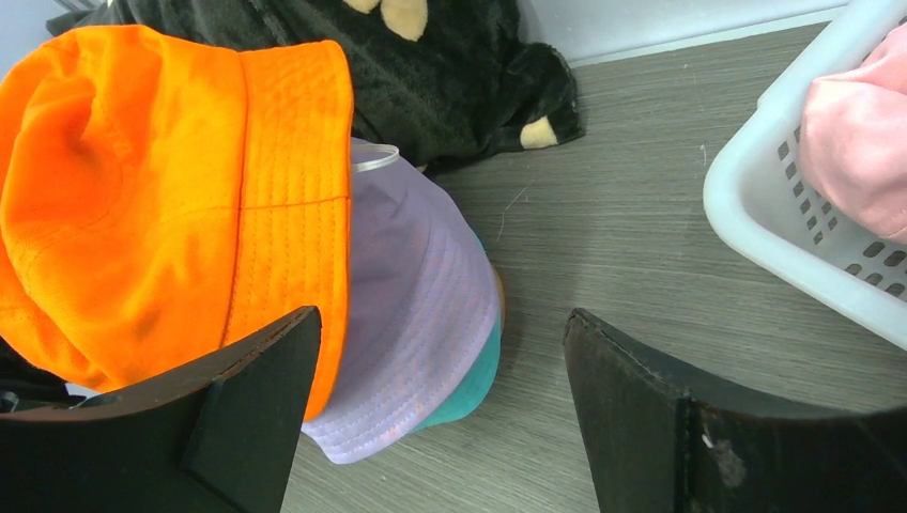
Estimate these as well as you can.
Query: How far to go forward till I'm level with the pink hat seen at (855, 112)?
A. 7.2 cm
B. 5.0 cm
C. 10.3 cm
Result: A. 7.2 cm
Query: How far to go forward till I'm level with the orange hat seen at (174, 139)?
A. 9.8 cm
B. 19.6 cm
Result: A. 9.8 cm
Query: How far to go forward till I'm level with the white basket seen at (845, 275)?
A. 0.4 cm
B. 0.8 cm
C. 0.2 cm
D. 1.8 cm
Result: D. 1.8 cm
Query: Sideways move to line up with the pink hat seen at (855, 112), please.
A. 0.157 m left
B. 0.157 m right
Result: B. 0.157 m right
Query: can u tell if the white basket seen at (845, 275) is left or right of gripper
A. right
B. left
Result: A. right
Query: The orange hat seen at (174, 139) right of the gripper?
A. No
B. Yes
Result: A. No
